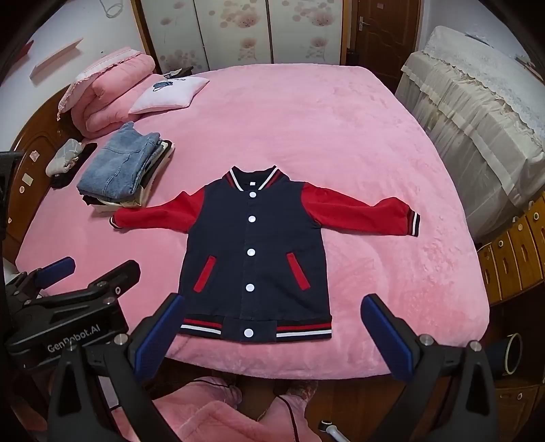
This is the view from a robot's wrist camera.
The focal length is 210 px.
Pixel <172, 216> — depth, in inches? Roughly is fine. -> 19 in
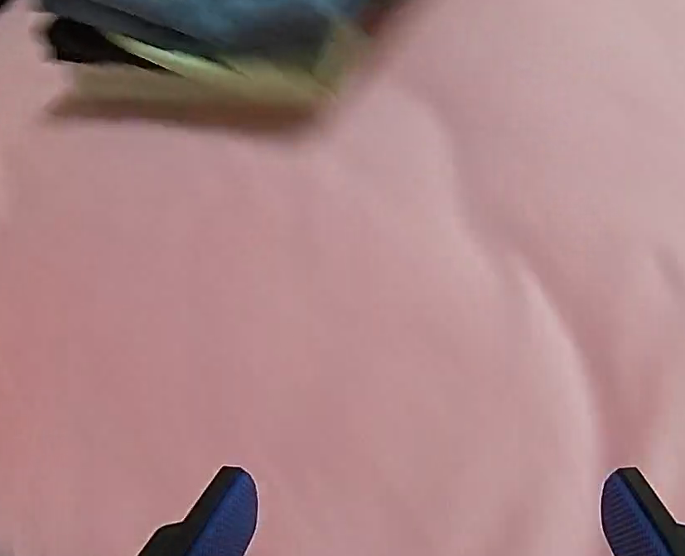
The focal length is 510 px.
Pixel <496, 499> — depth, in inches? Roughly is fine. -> 8 in
